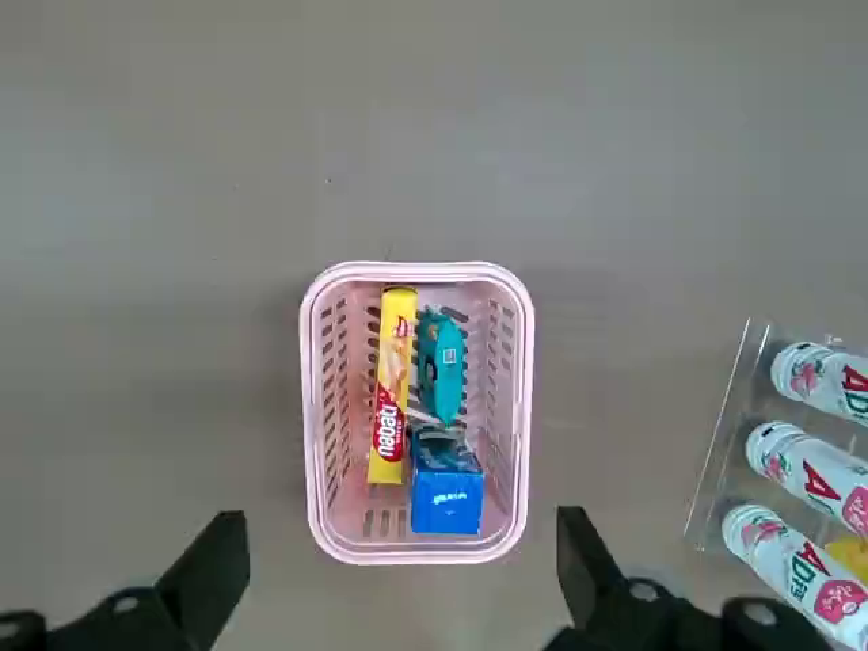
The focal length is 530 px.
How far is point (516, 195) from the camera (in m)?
0.57
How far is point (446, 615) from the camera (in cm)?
66.1
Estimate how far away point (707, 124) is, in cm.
56.8
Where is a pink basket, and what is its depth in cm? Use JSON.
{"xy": [315, 449], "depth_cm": 46.2}
